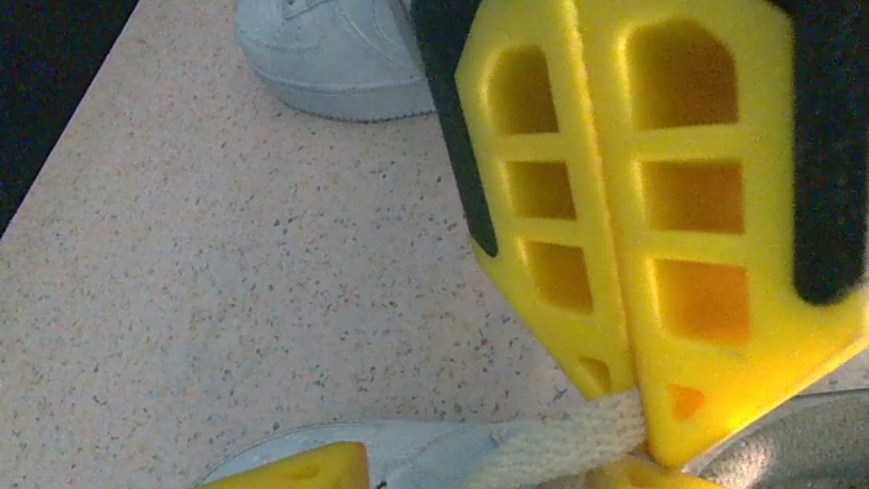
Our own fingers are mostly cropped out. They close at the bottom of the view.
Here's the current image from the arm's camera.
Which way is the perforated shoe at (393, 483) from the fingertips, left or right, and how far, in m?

Left 0.021 metres.

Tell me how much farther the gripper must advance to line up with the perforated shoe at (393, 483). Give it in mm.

Approximately 38 millimetres.

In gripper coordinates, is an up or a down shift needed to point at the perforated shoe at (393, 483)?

Down.

